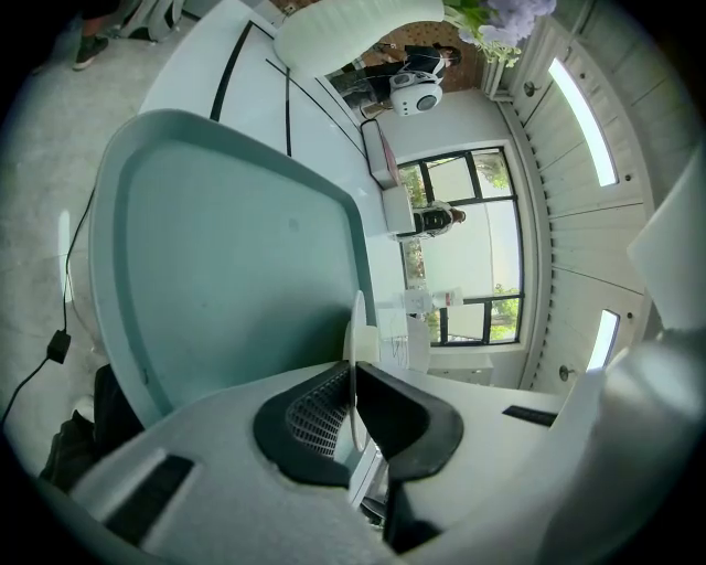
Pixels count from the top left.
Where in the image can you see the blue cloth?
I can't tell, because I don't see any blue cloth.
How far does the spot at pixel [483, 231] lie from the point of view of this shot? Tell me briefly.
The depth of the spot at pixel [483, 231] is 7.7 ft.
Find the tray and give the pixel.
[220, 255]
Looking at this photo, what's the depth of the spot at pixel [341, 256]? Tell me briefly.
The range from the camera to the spot at pixel [341, 256] is 0.6 ft.
